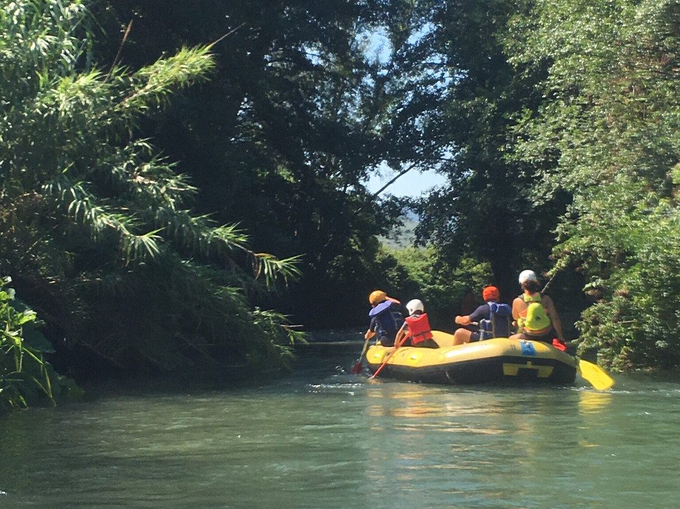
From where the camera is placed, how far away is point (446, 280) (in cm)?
3109

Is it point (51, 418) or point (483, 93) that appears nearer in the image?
point (51, 418)

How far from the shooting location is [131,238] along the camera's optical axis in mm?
11305

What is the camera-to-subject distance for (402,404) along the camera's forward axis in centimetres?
1003

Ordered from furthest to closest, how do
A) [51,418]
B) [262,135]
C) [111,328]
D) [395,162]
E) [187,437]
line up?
[395,162] → [262,135] → [111,328] → [51,418] → [187,437]

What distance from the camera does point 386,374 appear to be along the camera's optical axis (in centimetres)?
1314

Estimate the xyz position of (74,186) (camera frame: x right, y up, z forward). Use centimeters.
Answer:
(-289, 74, 1126)

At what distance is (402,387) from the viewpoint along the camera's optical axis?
12.0m

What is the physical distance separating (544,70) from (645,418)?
15695 mm

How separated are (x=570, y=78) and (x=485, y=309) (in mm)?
6378

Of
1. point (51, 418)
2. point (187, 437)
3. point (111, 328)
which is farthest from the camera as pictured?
point (111, 328)

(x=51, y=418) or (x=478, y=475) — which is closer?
(x=478, y=475)

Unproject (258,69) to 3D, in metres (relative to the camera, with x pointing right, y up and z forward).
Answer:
(-1.74, 3.95, 22.11)

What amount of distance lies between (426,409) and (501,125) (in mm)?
16005

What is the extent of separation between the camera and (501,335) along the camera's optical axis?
40.2ft

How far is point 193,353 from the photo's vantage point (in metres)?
17.8

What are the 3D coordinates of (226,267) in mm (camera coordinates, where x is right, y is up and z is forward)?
(-1555, -177, 14141)

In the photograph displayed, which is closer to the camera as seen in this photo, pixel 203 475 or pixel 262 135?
pixel 203 475

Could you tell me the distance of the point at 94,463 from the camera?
6812 millimetres

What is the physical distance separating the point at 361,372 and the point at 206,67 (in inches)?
179

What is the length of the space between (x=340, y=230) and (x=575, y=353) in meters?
9.25

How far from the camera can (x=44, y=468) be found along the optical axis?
22.0 ft

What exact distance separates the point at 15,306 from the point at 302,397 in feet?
9.99
